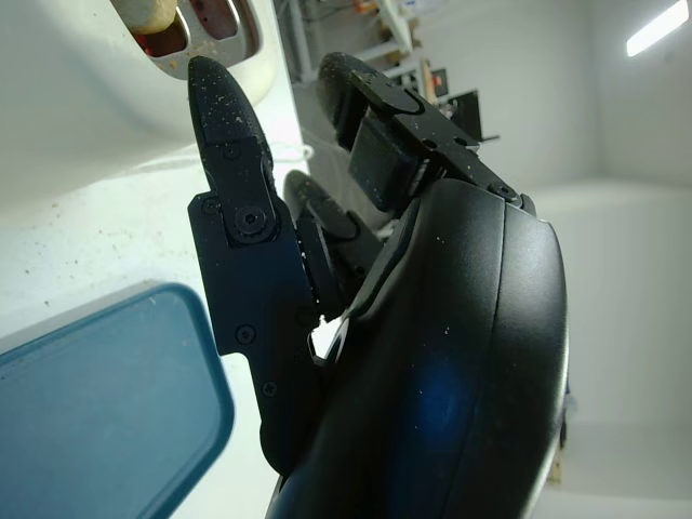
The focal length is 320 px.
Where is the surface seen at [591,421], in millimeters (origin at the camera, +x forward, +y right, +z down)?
(2898, 2342, 1519)

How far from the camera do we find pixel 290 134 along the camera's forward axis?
1.644ft

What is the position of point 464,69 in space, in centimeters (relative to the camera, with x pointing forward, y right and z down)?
(312.4, 125.8, -177.8)

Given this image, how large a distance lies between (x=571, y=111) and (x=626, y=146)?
57.7 cm

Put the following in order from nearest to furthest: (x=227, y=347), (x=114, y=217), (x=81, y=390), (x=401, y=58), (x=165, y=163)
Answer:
(x=227, y=347) < (x=81, y=390) < (x=114, y=217) < (x=165, y=163) < (x=401, y=58)

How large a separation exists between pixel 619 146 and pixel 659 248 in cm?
111.6

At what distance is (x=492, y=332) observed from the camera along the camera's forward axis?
59 mm

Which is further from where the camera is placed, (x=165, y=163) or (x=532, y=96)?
(x=532, y=96)

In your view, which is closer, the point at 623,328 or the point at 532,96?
the point at 623,328

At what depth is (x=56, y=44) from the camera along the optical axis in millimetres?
82

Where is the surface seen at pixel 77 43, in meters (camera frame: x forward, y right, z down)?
(0.081, -0.066, -0.054)

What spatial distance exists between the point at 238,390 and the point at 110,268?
189 mm

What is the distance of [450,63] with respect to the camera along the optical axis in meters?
3.12

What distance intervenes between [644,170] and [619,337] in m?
1.50

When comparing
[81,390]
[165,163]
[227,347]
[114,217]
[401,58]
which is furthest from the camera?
[401,58]

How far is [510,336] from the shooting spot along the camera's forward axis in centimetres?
6.0

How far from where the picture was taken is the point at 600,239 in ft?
8.39

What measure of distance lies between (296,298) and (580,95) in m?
4.04

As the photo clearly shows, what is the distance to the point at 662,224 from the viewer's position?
2.43 metres

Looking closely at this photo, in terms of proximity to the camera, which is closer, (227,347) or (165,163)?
(227,347)

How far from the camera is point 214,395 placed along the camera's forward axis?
0.32 meters

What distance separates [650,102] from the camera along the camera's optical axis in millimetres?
2548
